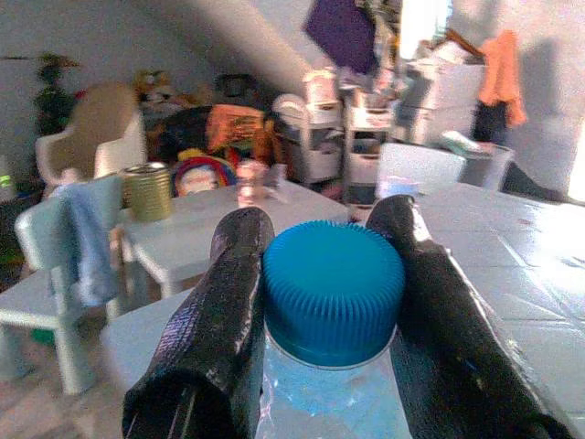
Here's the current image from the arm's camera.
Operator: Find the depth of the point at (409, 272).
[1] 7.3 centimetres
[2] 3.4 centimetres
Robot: 1
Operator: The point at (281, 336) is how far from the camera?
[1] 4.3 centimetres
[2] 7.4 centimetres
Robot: 2
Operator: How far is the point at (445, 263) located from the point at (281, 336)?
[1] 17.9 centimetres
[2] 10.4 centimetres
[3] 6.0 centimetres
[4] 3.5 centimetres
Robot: 4
